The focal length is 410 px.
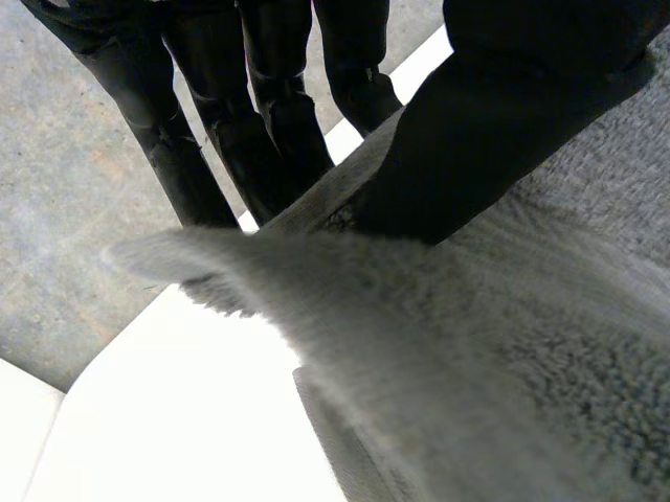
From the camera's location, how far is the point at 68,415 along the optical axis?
445mm

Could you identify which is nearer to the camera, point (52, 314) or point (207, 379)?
point (207, 379)

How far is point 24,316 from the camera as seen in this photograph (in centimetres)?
49.4

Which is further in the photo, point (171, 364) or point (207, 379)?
point (171, 364)

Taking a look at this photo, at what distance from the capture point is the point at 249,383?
0.827 feet

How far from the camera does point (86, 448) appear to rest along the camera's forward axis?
349mm

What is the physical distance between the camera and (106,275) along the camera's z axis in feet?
1.69

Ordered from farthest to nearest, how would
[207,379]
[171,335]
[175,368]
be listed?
[171,335], [175,368], [207,379]

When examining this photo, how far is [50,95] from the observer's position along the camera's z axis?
1.455 feet

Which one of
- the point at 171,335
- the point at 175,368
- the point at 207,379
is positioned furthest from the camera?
the point at 171,335

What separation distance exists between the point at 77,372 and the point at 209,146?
13.42 inches

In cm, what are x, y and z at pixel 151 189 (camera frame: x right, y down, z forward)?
(-22.8, -8.0, 50.6)

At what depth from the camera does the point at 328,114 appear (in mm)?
558

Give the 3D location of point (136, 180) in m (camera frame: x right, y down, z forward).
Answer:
(-0.242, -0.090, 0.497)

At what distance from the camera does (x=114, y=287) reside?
1.712 ft

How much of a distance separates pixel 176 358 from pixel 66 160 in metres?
0.28

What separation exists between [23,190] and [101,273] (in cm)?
12.4

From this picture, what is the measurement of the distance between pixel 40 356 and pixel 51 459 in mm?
172

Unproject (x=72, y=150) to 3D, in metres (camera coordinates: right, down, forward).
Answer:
(-0.300, -0.119, 0.465)

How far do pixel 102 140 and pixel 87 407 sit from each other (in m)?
0.29

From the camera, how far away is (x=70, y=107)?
45.3 cm

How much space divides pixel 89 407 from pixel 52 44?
1.257ft

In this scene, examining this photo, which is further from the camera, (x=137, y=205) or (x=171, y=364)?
(x=137, y=205)
